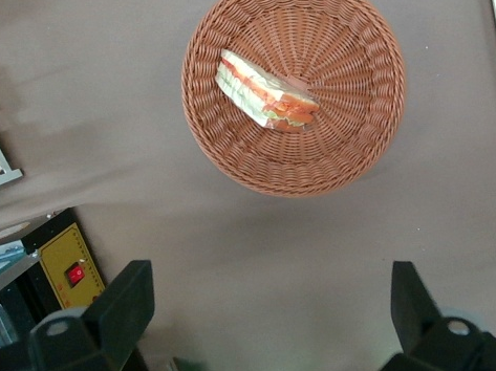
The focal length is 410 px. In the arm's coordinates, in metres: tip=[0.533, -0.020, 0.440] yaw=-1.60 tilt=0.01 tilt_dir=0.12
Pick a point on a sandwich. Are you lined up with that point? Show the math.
Sandwich: at (264, 91)
Going straight down, the gripper lands at: (296, 126)
Offset right in the picture ≈ -0.033 m
Offset up in the picture ≈ 0.055 m
Picture right, in the arm's axes = (cos(yaw), sin(yaw)) = (cos(-1.60), sin(-1.60)) = (-0.029, -1.000)
Picture up, in the arm's axes = (-sin(yaw), cos(yaw)) = (1.000, -0.029)
Move = offset right × picture right + offset up × picture up = -0.033 × (-0.029, -1.000) + 0.055 × (1.000, -0.029) = (0.056, 0.031) m
Target = tip + move = (0.533, -0.020) + (0.056, 0.031) = (0.589, 0.011) m
Length of the move = √(0.056² + 0.031²) = 0.064 m
Lined up (within 0.02 m)? 0.064 ≥ 0.02, so no
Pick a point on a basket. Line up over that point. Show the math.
Basket: at (344, 144)
Going straight down, the gripper lands at: (296, 126)
Offset right in the picture ≈ 0.070 m
Offset up in the picture ≈ -0.025 m
Picture right, in the arm's axes = (cos(yaw), sin(yaw)) = (cos(-1.60), sin(-1.60)) = (-0.029, -1.000)
Picture up, in the arm's axes = (-sin(yaw), cos(yaw)) = (1.000, -0.029)
Move = offset right × picture right + offset up × picture up = 0.070 × (-0.029, -1.000) + (-0.025) × (1.000, -0.029) = (-0.027, -0.069) m
Target = tip + move = (0.533, -0.020) + (-0.027, -0.069) = (0.506, -0.089) m
Length of the move = √((-0.027)² + (-0.069)²) = 0.074 m
Lined up before moving (within 0.02 m)? 0.074 ≥ 0.02, so no
